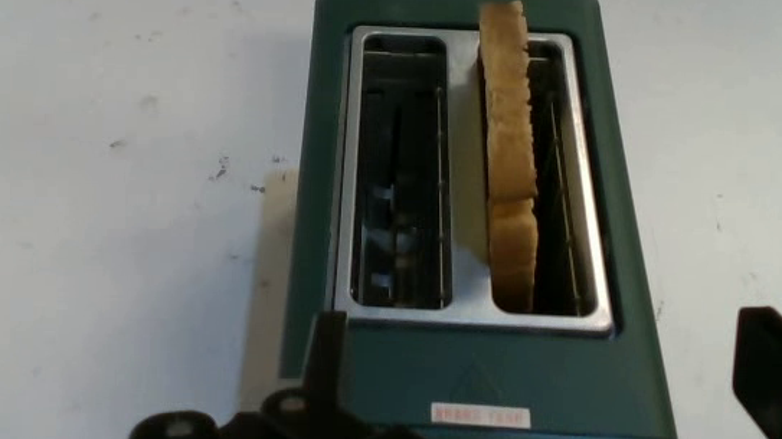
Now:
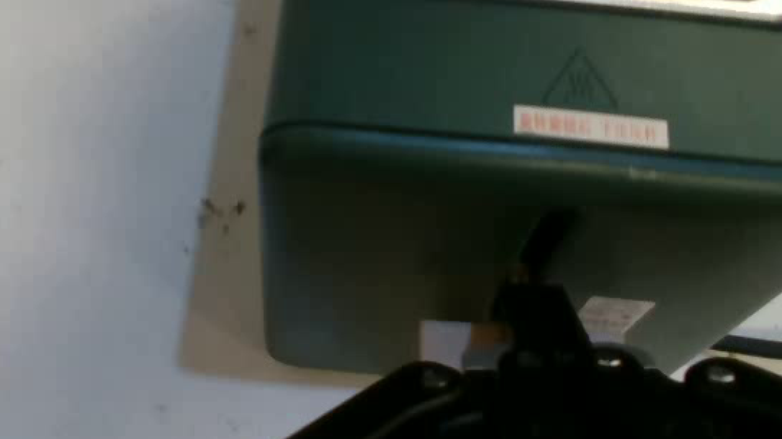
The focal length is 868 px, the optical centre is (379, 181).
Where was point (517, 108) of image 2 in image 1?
[433, 404]
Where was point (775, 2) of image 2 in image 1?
[602, 317]
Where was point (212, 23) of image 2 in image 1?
[235, 280]
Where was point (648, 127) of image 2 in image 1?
[517, 413]
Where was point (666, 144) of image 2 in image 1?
[528, 425]
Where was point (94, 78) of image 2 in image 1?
[145, 331]
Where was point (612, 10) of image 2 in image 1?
[495, 329]
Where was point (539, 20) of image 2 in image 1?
[448, 339]
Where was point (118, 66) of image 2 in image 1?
[164, 320]
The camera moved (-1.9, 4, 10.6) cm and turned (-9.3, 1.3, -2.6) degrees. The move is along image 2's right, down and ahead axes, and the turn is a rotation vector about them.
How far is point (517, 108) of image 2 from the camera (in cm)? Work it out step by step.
Same point in image 1: (433, 404)
Lens distortion: small
Without the rotation = (433, 404) rotated by (9.3, -1.3, 2.6) degrees = (405, 260)
Disparity in y = 260 - 108 = 152 px
Pixels from centre = 260 - 181 = 79 px
Depth = (focal length * move down - pixels from centre * move ahead) / disparity = (868 * 4 - 79 * 10.6) / 152 = (3472 - 837.4) / 152 = 2634.6 / 152 = 17.3 cm
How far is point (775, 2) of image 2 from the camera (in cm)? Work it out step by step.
Same point in image 1: (602, 317)
Lens distortion: small
Without the rotation = (602, 317) rotated by (9.3, -1.3, 2.6) degrees = (575, 184)
Disparity in x = 575 - 775 = -200 px
Pixels from centre = 575 - 379 = 196 px
Depth = (focal length * move right - pixels from centre * move ahead) / disparity = (868 * (-1.9) - 196 * 10.6) / (-200) = (-1649.2 - 2077.6) / (-200) = -3726.8 / (-200) = 18.6 cm
